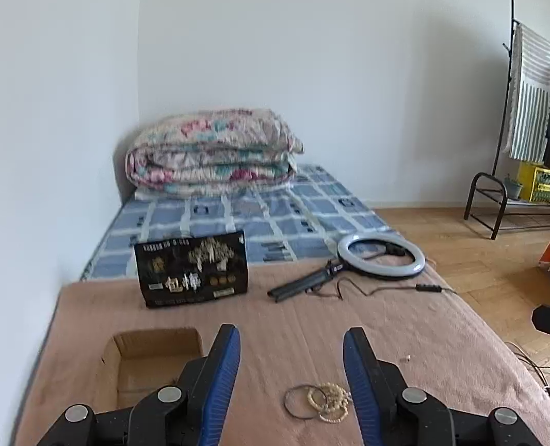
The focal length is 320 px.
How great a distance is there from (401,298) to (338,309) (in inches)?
6.32

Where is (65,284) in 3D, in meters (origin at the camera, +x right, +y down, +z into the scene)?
(-0.530, 0.140, 0.665)

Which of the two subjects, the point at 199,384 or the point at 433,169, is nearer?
the point at 199,384

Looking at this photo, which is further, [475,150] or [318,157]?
[475,150]

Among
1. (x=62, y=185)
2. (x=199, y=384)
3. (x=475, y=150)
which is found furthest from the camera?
(x=475, y=150)

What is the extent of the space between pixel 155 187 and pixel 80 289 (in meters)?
0.637

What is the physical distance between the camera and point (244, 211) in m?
1.149

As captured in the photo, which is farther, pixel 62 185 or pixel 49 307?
pixel 62 185

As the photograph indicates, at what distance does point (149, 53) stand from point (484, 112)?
7.266ft

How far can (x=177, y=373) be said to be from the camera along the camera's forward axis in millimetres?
474

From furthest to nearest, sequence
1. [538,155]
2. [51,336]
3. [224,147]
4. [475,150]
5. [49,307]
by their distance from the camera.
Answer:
[475,150] → [538,155] → [224,147] → [49,307] → [51,336]

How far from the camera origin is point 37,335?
1.609ft

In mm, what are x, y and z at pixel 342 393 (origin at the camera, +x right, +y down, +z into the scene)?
(106, 270, 447)

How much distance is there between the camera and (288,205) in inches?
47.53

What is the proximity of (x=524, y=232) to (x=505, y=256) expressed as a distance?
0.594 m

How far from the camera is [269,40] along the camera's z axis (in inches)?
59.18

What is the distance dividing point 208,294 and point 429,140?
73.12 inches

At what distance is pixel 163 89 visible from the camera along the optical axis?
1501mm

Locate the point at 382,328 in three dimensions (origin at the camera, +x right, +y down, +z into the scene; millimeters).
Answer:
(216, 212, 592)

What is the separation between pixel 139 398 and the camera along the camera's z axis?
0.419 m

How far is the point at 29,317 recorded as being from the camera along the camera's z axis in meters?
0.478

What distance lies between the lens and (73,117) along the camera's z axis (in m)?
0.739

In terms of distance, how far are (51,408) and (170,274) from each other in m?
0.361
